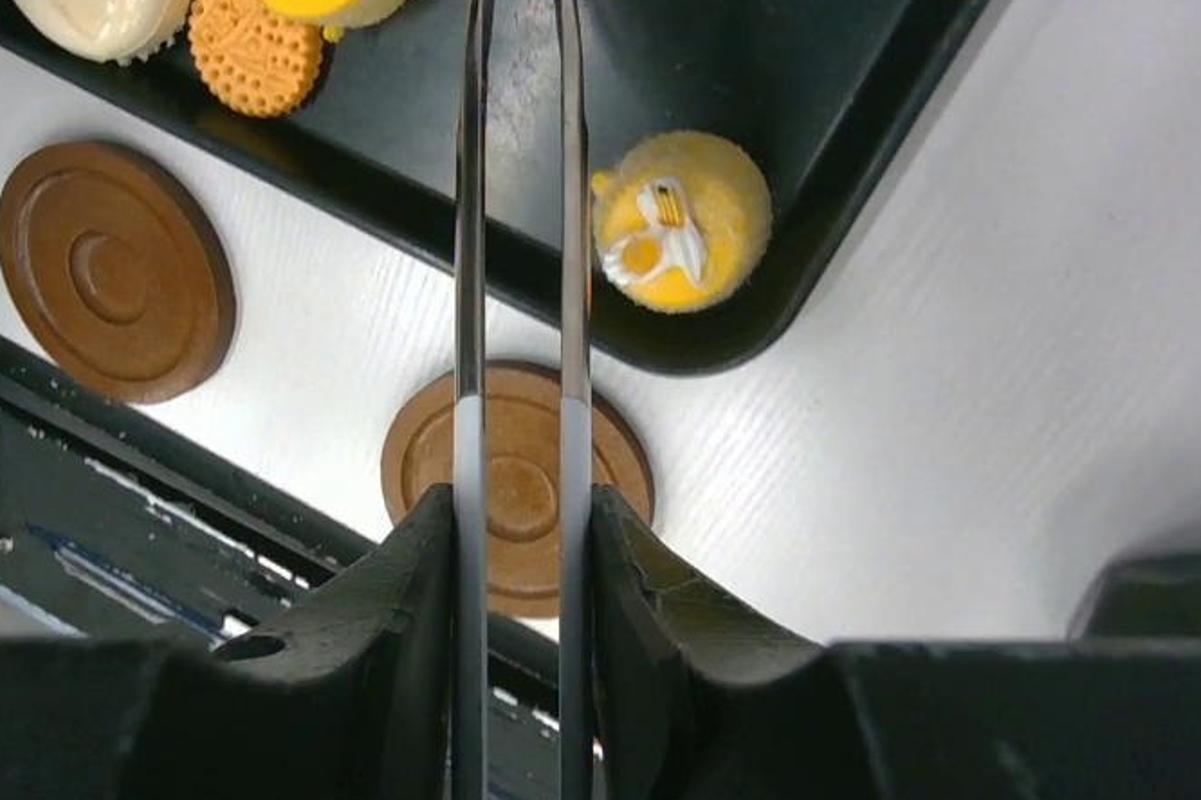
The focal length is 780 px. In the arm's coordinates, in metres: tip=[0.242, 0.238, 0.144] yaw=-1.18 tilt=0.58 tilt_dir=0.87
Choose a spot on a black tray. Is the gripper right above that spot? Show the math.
Black tray: pixel (792, 63)
Where the gripper would land: (632, 332)
Error right in the picture ≈ 0.042 m
Error up in the picture ≈ 0.080 m
Picture right, in the arm's axes = (cos(yaw), sin(yaw)) = (cos(-1.18), sin(-1.18)) = (0.381, -0.925)
Picture up, in the arm's axes = (-sin(yaw), cos(yaw)) = (0.925, 0.381)
Move = error right · picture right + error up · picture up = 0.042 · (0.381, -0.925) + 0.080 · (0.925, 0.381) = (0.090, -0.008) m
Target = tip + move = (0.242, 0.238) + (0.090, -0.008) = (0.332, 0.230) m
Length of the move = √(0.090² + (-0.008)²) = 0.090 m
Lined up (within 0.02 m)? 0.090 ≥ 0.02, so no
